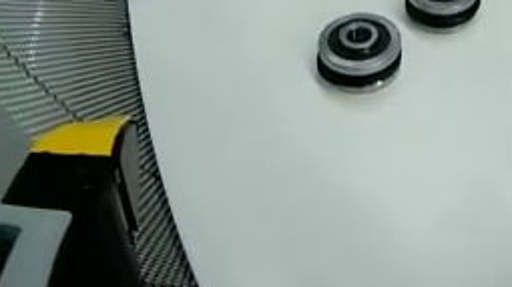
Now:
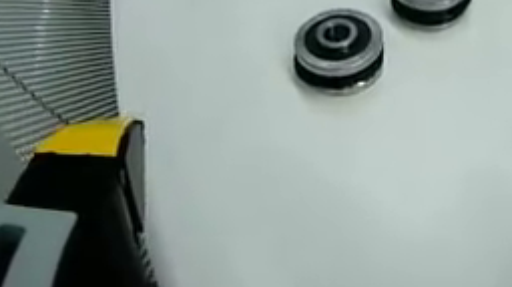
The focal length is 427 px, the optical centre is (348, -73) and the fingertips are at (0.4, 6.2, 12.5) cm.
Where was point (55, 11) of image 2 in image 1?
[70, 9]
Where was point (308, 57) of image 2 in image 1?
[331, 56]
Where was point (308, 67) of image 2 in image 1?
[331, 66]
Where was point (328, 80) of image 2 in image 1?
[349, 79]
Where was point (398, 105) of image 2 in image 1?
[411, 107]
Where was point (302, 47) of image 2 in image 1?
[325, 47]
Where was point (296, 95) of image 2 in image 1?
[317, 93]
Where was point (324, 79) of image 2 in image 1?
[346, 78]
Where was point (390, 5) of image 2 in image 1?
[405, 9]
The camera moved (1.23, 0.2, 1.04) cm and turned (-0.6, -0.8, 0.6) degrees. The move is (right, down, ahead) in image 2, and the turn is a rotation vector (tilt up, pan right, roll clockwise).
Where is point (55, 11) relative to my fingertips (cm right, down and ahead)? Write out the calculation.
Match in image 1: (70, 9)
Lens distortion: too large to triangulate
Estimated depth ≈ 21.5 cm
Right of the camera ≈ -18.1 cm
Down from the camera ≈ 5.2 cm
Offset = (right, down, depth) - fingertips = (-18.1, 5.2, 21.5) - (0.4, 6.2, 12.5) = (-18.5, -1.0, 9.0) cm
Between the fingers? no
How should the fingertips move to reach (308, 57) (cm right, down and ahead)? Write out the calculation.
Match in image 1: (331, 56)
Lens distortion: small
Without the rotation = (331, 56) rotated by (0.6, 0.8, -0.6) degrees = (338, 51)
Disparity in x = 338 - 308 = 30 px
Pixels from centre = 338 - 348 = -10 px
Depth = (focal length · move right - pixels from centre · move ahead) / disparity = (427 · 1.23 - (-10) · 1.04) / 30 = (525.21 - (-10.4)) / 30 = 535.61 / 30 = 17.9 cm
Right of the camera ≈ -1.7 cm
Down from the camera ≈ 5.6 cm
Offset = (right, down, depth) - fingertips = (-1.7, 5.6, 17.9) - (0.4, 6.2, 12.5) = (-2.1, -0.6, 5.4) cm
Between the fingers? no
